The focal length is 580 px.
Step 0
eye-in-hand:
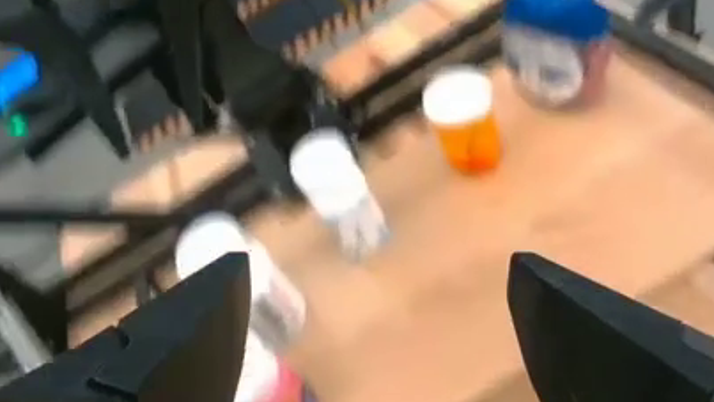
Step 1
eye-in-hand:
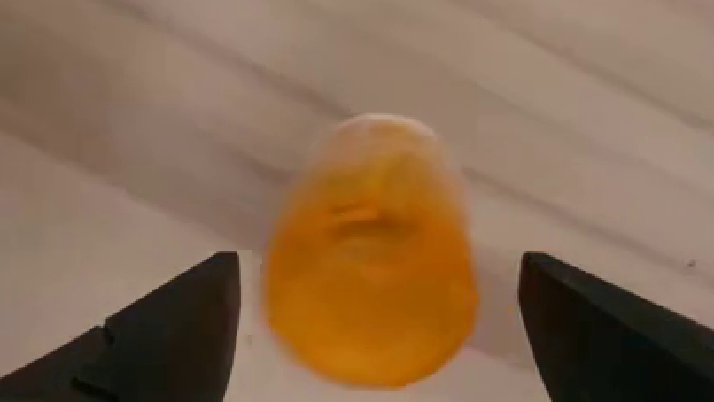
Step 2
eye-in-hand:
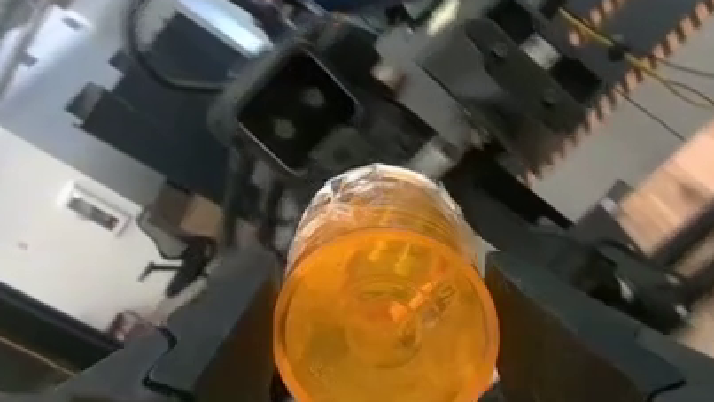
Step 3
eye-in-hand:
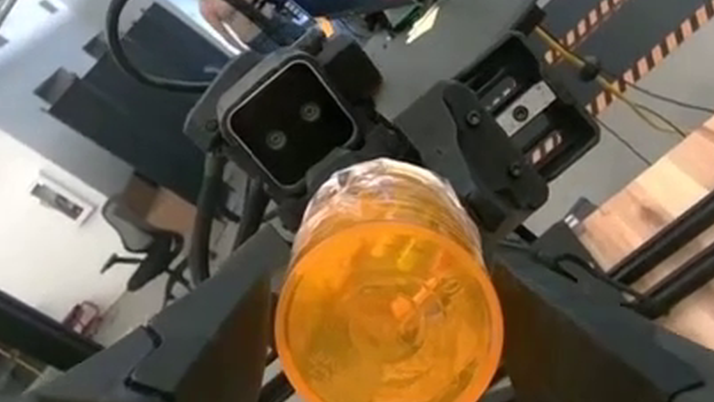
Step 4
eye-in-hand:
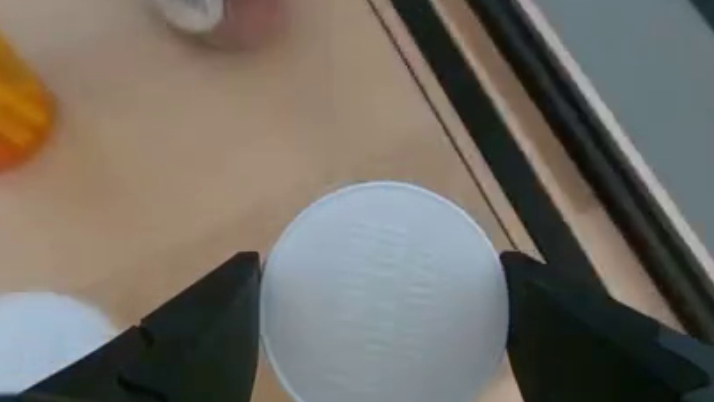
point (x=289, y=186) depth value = 19 centimeters
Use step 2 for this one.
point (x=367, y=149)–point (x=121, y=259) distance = 480 centimeters
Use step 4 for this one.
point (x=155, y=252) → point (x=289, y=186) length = 5 centimeters
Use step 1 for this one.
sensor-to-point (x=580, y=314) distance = 9 centimeters
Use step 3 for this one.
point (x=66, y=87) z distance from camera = 426 centimeters
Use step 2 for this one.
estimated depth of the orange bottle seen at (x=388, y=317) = 9 centimeters
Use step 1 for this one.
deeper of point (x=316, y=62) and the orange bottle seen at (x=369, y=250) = point (x=316, y=62)
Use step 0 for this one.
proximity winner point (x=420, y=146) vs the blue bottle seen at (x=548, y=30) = the blue bottle seen at (x=548, y=30)
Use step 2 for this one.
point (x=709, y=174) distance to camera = 68 centimeters
